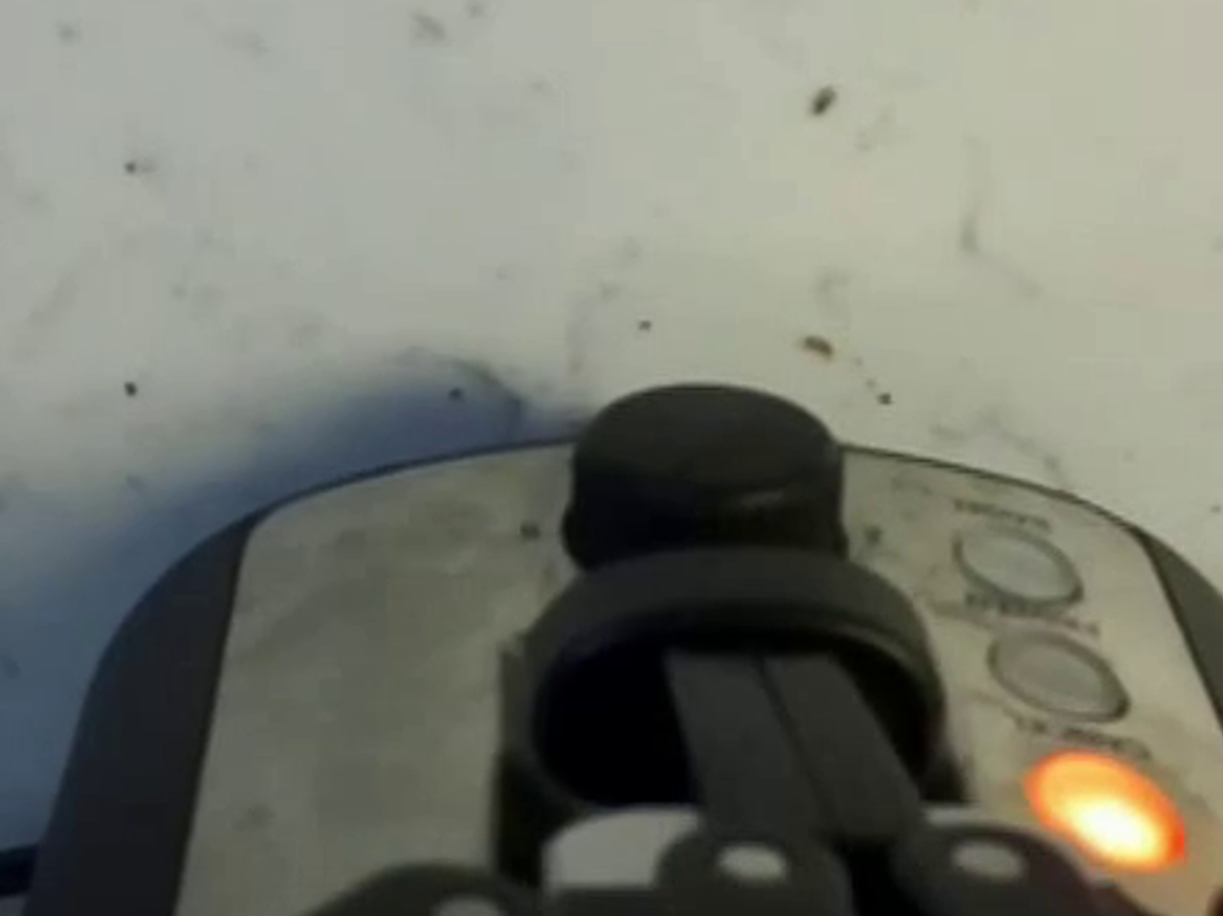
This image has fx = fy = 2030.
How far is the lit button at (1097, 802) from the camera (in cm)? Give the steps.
Physical size ~ 1.5 cm
Edge pixels: (1039, 760), (1178, 861)
Size in pixels = sqrt((1178 - 1039)**2 + (861 - 760)**2) = 172 px
Distance = focal length * physical size / size in pixels = 2030 * 1.5 / 172 = 17.7 cm
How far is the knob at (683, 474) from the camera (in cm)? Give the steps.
Physical size ~ 2.7 cm
Edge pixels: (571, 480), (839, 467)
Size in pixels = sqrt((839 - 571)**2 + (480 - 467)**2) = 268 px
Distance = focal length * physical size / size in pixels = 2030 * 2.7 / 268 = 20.5 cm
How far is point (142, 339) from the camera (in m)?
0.26
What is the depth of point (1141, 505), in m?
0.26
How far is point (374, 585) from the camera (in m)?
0.22
